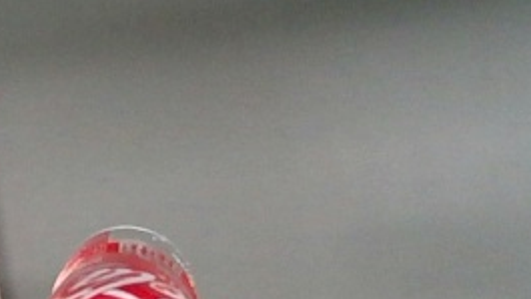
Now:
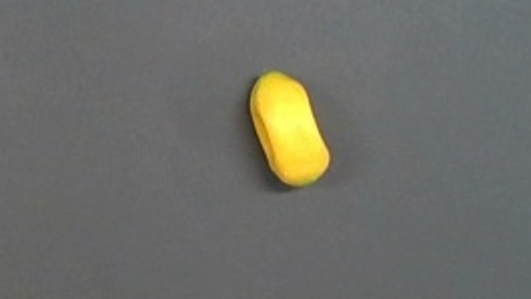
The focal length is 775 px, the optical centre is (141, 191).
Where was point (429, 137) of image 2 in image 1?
out of view
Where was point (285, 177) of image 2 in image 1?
out of view
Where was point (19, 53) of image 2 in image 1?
out of view
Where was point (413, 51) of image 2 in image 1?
out of view
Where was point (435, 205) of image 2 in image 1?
out of view
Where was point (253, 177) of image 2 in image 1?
out of view
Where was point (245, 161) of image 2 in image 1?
out of view
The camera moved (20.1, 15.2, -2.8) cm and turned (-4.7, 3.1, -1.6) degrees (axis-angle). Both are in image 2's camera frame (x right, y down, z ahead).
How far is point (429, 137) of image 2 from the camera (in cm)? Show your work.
Same point in image 1: out of view, so can't triangulate
Depth ≈ 59.3 cm
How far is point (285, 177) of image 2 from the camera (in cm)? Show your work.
Same point in image 1: out of view, so can't triangulate
Depth ≈ 56.0 cm
